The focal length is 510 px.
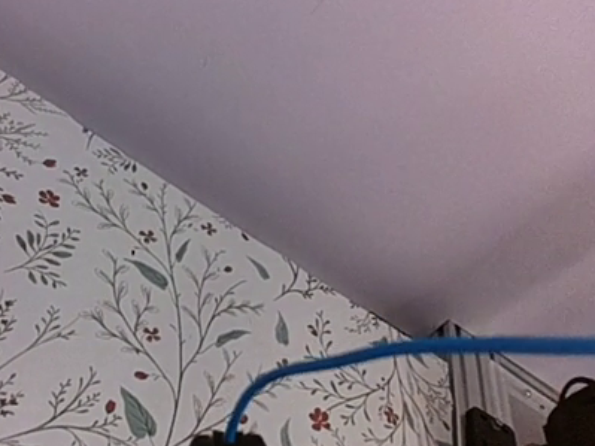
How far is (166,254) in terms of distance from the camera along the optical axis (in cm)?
36.6

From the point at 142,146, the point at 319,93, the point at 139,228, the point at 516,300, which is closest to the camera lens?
the point at 139,228

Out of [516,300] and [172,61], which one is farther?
[516,300]

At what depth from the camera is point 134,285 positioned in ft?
1.074

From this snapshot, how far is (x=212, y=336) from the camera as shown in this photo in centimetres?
33.8

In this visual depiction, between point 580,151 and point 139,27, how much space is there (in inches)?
16.70

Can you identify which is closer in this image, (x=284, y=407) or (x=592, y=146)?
(x=284, y=407)

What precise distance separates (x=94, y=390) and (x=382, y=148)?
12.46 inches

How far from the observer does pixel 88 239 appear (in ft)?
1.082

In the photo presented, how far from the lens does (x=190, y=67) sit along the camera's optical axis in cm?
43.7

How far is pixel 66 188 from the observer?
0.348 meters

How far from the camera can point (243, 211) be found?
50.5 cm

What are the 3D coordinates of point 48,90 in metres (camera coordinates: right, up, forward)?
(-0.252, 0.135, 0.462)

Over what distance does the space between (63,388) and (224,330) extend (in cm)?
12.8

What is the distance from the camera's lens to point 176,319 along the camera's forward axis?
330 millimetres

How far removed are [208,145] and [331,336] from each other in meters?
0.211

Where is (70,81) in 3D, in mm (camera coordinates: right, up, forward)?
(-223, 141, 455)
